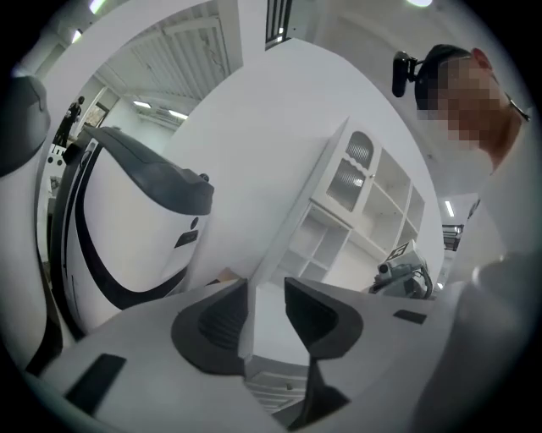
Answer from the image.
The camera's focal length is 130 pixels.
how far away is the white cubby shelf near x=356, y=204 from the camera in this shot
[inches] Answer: 23.5 in
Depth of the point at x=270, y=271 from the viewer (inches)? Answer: 23.4 in
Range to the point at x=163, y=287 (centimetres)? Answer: 35.4 cm
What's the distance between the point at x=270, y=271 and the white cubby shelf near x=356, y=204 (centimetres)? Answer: 55.6 cm
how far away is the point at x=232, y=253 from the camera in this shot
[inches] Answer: 31.1 in
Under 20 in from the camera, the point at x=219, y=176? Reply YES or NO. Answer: NO
